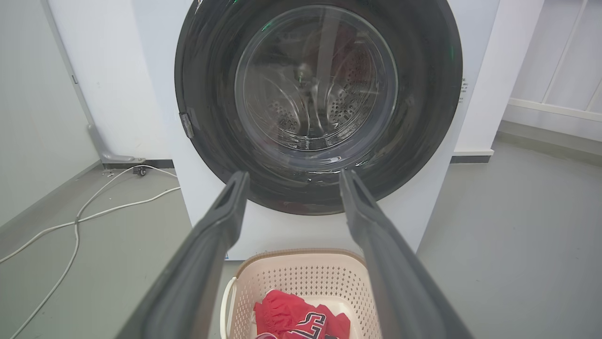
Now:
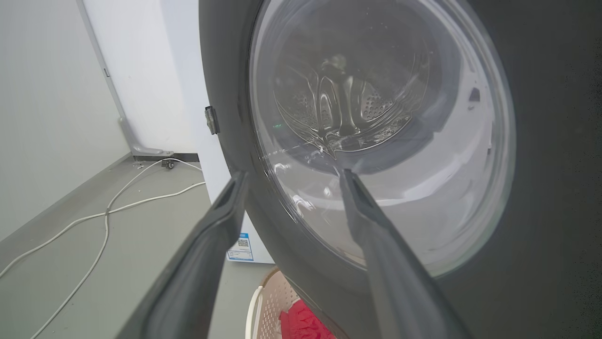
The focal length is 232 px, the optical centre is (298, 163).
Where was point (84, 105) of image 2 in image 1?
[51, 113]
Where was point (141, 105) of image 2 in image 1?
[111, 112]
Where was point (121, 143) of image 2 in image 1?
[90, 151]
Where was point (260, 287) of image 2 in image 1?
[234, 278]
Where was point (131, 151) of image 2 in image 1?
[101, 159]
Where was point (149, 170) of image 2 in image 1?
[120, 177]
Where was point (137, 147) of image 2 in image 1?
[106, 154]
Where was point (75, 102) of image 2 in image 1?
[41, 110]
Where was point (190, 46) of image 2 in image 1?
[164, 58]
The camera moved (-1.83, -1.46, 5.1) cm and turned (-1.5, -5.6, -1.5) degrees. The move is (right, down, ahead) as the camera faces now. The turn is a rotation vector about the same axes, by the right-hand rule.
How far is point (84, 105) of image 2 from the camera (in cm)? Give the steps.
Same point in image 1: (51, 113)
Lens distortion: too large to triangulate
Estimated depth ≈ 91.2 cm
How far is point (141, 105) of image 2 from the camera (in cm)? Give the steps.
Same point in image 1: (111, 112)
Lens distortion: small
Corrected for the turn = (111, 112) rotated by (1.5, 5.6, 1.5) degrees = (146, 105)
Parallax in x = 146 - 141 = 5 px, too small to triangulate
Estimated depth ≈ 106.7 cm
